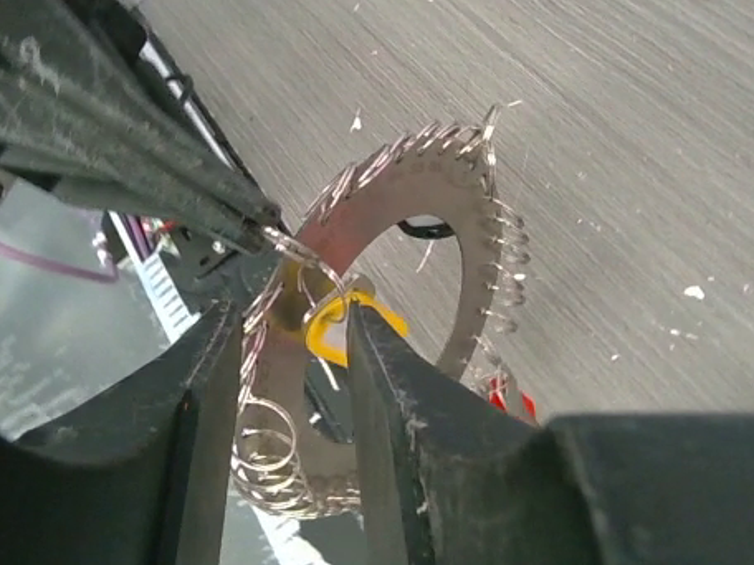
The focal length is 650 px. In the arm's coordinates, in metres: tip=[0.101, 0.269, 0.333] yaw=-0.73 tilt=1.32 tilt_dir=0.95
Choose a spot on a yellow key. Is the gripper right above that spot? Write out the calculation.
Yellow key: pixel (323, 331)
Going straight down, the gripper lands at: (497, 454)
Error right in the picture ≈ -0.007 m
Error up in the picture ≈ 0.007 m
Picture right, in the arm's axes = (cos(yaw), sin(yaw)) = (cos(-0.73), sin(-0.73)) = (0.745, -0.667)
Picture up, in the arm's axes = (-sin(yaw), cos(yaw)) = (0.667, 0.745)
Move = error right * picture right + error up * picture up = -0.007 * (0.745, -0.667) + 0.007 * (0.667, 0.745) = (-0.001, 0.010) m
New position = tip + move = (0.101, 0.269) + (-0.001, 0.010) = (0.100, 0.279) m
Distance to move = sqrt((-0.001)^2 + 0.010^2) = 0.010 m
Lined up (within 0.02 m)? 0.010 < 0.02, so yes
